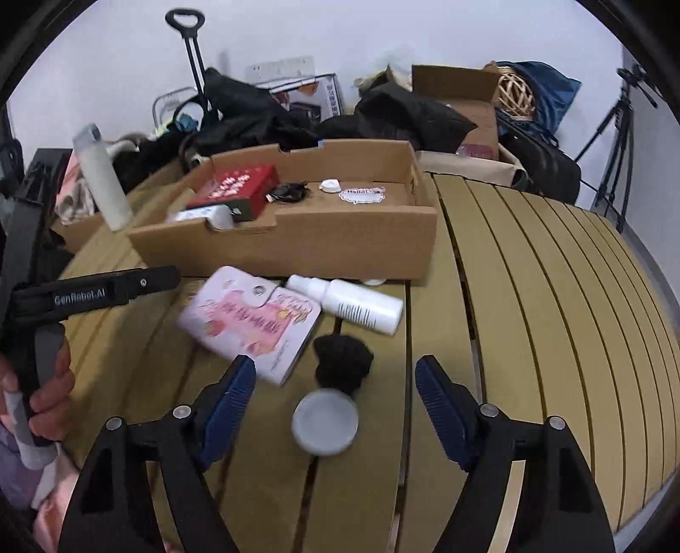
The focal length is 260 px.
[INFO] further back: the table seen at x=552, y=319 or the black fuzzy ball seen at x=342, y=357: table
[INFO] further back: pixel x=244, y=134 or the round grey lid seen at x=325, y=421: pixel x=244, y=134
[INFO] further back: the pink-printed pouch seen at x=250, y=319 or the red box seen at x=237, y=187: red box
